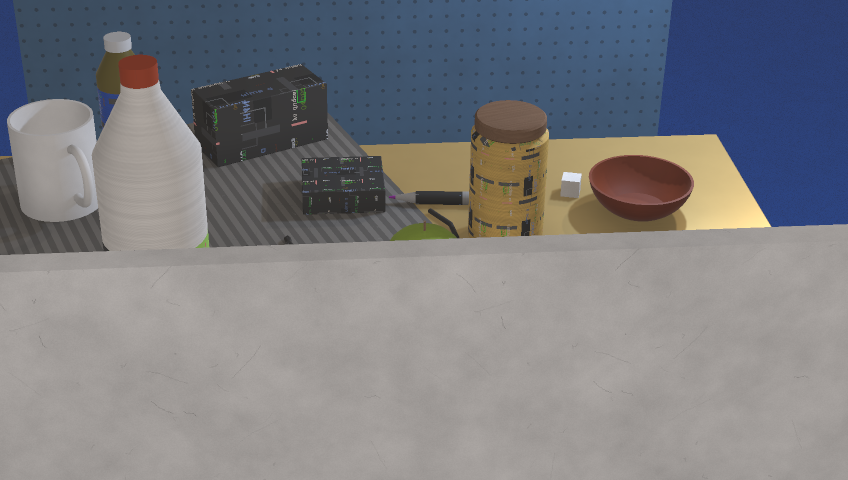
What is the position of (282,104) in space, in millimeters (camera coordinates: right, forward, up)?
(-164, 1603, 157)

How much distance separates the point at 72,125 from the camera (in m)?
1.52

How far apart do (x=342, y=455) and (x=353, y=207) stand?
1.994 ft

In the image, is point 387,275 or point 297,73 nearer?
point 387,275

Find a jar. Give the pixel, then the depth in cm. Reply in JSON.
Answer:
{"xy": [508, 170], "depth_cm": 138.5}

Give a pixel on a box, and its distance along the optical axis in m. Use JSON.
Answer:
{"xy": [260, 114], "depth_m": 1.593}

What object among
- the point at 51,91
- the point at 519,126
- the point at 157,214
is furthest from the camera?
the point at 51,91

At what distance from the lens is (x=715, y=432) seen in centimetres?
94.5

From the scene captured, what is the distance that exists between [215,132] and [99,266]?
75.0cm

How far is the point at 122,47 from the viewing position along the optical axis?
1.55 meters

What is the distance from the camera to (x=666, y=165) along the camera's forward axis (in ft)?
5.06

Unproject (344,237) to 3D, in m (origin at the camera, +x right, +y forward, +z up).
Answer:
(-0.084, 1.466, 0.003)

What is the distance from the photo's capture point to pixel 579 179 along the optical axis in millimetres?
1540

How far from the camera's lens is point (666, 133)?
11.684 feet

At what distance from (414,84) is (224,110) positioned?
430 millimetres

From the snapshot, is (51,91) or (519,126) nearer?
(519,126)

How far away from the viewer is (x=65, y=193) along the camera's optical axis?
1472 millimetres

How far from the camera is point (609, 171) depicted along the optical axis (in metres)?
1.55

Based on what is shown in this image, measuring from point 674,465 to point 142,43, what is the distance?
1.14 m
